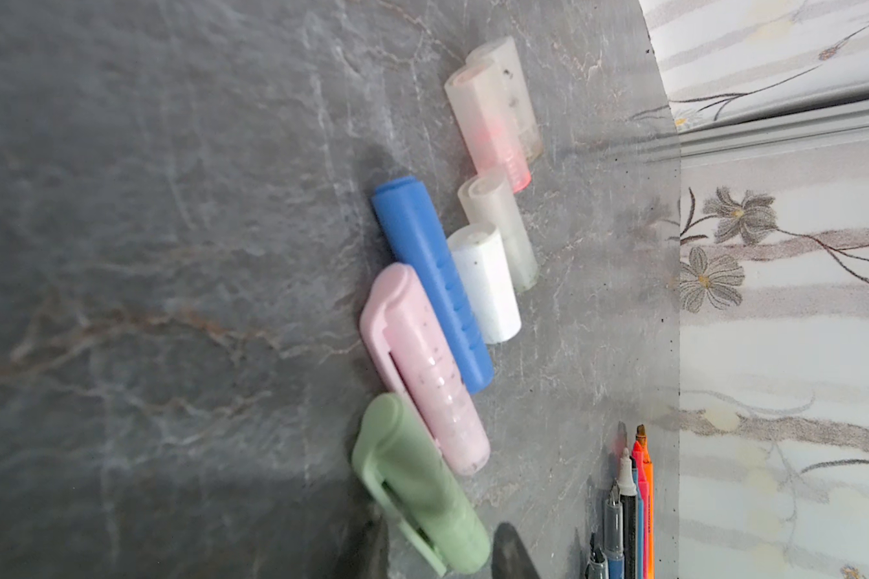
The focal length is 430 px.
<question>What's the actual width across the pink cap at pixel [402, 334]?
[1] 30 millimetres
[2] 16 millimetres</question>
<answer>2</answer>
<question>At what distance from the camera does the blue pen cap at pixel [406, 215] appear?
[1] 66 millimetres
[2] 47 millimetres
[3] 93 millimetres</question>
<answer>3</answer>
